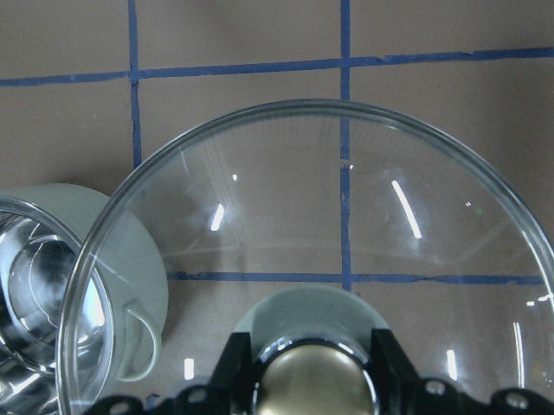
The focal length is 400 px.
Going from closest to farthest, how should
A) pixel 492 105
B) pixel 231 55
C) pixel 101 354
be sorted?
pixel 101 354 < pixel 492 105 < pixel 231 55

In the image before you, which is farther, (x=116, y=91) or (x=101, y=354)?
(x=116, y=91)

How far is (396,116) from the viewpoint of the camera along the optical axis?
21.3cm

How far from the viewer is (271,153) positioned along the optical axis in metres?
0.449

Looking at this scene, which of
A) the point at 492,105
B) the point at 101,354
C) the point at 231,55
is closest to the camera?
the point at 101,354

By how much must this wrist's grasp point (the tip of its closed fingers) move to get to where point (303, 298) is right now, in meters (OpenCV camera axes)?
(-0.002, -0.021, 0.002)

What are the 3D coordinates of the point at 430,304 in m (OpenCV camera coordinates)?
(0.166, 0.107, 0.441)

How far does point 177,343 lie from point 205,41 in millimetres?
357

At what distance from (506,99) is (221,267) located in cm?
35.8

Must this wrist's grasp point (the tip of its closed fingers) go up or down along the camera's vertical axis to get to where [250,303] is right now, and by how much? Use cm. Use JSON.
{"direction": "down", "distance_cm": 5.4}

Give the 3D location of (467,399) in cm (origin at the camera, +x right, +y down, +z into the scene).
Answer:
(4.9, 5.0, 10.5)

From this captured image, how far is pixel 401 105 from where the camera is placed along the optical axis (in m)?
0.429

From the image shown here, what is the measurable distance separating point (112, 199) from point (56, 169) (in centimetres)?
33.1

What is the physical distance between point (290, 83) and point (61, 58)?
276 millimetres

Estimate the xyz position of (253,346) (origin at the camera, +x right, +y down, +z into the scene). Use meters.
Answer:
(-0.009, 0.050, 0.145)

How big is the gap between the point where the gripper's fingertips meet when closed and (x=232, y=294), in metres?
0.323

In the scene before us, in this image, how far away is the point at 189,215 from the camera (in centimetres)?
46.7

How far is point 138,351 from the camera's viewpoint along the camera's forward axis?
0.396 m

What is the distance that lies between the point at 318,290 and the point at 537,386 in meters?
0.369

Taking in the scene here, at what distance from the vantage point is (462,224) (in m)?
0.418

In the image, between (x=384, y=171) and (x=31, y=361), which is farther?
(x=31, y=361)

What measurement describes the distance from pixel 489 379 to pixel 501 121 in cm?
27.0

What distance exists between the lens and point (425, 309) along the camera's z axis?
44.3cm

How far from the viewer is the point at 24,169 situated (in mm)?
498

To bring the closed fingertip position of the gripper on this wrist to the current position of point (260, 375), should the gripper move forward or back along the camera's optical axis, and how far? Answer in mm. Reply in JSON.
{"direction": "back", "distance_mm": 23}

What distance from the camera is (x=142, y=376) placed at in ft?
1.245

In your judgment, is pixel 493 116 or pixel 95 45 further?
pixel 95 45
